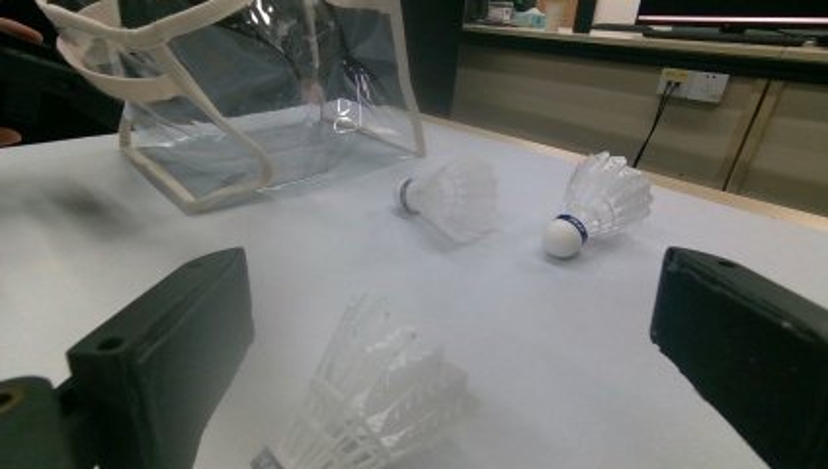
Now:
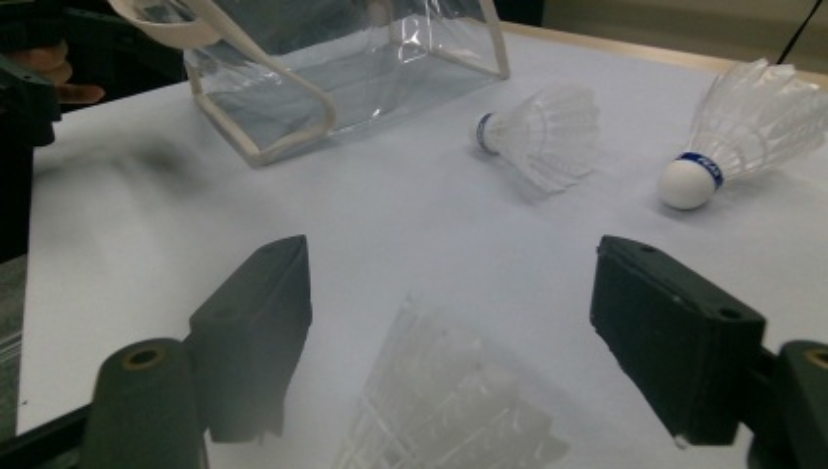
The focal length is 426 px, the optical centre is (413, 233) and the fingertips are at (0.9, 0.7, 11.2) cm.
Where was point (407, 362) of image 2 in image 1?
[355, 342]
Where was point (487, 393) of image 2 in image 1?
[420, 356]
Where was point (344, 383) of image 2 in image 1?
[289, 384]
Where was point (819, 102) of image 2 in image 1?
[642, 183]
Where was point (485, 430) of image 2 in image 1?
[418, 385]
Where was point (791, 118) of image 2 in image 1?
[627, 192]
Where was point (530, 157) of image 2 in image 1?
[444, 216]
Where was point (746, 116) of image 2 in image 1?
[599, 189]
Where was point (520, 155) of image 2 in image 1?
[436, 213]
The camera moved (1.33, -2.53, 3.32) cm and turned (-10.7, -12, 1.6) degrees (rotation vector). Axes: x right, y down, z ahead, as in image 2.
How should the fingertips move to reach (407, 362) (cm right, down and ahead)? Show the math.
In image 1: (355, 342)
Lens distortion: small
Corrected for the turn = (355, 342) rotated by (10.7, 12, -1.6) degrees = (447, 260)
Parallax in y = 260 - 362 = -102 px
Pixels from centre = 260 - 233 = 27 px
Depth = (focal length · move down - pixels from centre · move ahead) / parallax = (426 · (-2.53) - 27 · 3.32) / (-102) = (-1077.78 - 89.64) / (-102) = -1167.42 / (-102) = 11.4 cm
Right of the camera = (x - centre x) · depth / focal length = (407 - 413) · 11.4 / 426 = -0.2 cm
Down from the camera = (y - centre y) · depth / focal length = (362 - 233) · 11.4 / 426 = 3.5 cm
From the fingertips = (right, down, depth) - fingertips = (-0.2, 3.5, 11.4) - (0.9, 0.7, 11.2) = (-1.1, 2.8, 0.2) cm
Between the fingers? no
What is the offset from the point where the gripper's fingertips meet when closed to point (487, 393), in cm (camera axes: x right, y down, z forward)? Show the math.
In image 1: (420, 356)
Lens distortion: small
Corrected for the turn = (420, 356) rotated by (10.7, 12, -1.6) degrees = (512, 274)
Parallax in y = 274 - 393 = -119 px
Pixels from centre = 274 - 233 = 41 px
Depth = (focal length · move down - pixels from centre · move ahead) / parallax = (426 · (-2.53) - 41 · 3.32) / (-119) = (-1077.78 - 136.12) / (-119) = -1213.9 / (-119) = 10.2 cm
Right of the camera = (x - centre x) · depth / focal length = (487 - 413) · 10.2 / 426 = 1.8 cm
Down from the camera = (y - centre y) · depth / focal length = (393 - 233) · 10.2 / 426 = 3.8 cm
From the fingertips = (right, down, depth) - fingertips = (1.8, 3.8, 10.2) - (0.9, 0.7, 11.2) = (0.9, 3.1, -1.0) cm
Between the fingers? no
